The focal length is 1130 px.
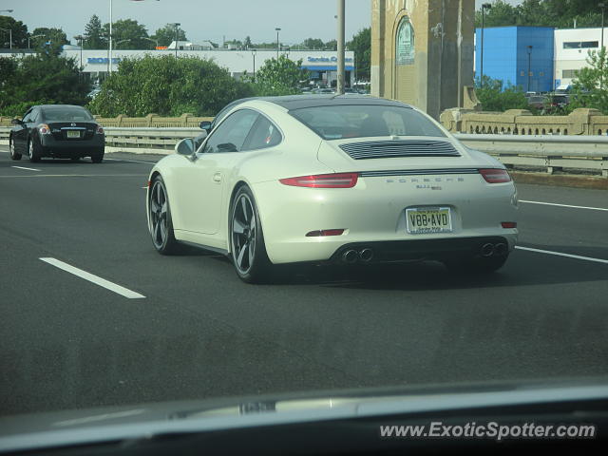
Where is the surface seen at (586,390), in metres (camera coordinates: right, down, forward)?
(0.49, 0.28, 1.96)

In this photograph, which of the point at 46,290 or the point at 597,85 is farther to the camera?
the point at 597,85

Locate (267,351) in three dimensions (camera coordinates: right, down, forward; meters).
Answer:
(-0.20, 0.66, 6.07)

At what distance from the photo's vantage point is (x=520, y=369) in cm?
561

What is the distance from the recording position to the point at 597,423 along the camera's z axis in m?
1.79

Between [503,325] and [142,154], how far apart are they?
3049 centimetres

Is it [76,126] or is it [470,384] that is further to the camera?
[76,126]

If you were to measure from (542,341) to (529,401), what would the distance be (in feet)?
15.1

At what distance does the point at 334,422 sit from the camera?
170cm

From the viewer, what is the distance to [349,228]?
7.73 meters

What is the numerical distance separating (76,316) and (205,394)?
7.57 feet

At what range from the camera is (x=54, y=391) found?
5.18 m

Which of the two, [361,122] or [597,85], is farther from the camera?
[597,85]

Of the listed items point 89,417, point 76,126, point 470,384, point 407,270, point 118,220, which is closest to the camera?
point 89,417

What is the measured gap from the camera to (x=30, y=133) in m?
29.2

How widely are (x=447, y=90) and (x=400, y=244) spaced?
2856 centimetres

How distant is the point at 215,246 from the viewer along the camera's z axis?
9.12 meters

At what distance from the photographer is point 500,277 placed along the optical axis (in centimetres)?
883

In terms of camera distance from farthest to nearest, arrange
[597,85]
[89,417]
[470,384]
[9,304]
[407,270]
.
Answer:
[597,85], [407,270], [9,304], [470,384], [89,417]

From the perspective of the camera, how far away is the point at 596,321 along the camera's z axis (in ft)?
22.8

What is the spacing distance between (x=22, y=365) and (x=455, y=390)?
13.5ft

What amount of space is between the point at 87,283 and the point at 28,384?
333cm

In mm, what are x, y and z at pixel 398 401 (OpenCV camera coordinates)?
(161, 295, 1931)
